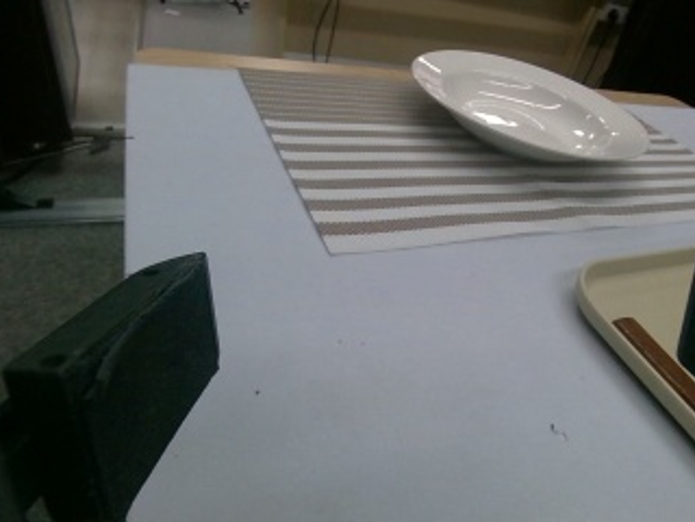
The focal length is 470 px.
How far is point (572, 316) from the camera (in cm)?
24.8
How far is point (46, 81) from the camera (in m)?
1.226
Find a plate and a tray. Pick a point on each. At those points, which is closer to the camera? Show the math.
Plate: pixel (524, 107), depth ~ 45.8 cm
Tray: pixel (628, 288), depth ~ 27.5 cm
Depths: 27.5 < 45.8
Closer to the camera: tray
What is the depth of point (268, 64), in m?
0.475
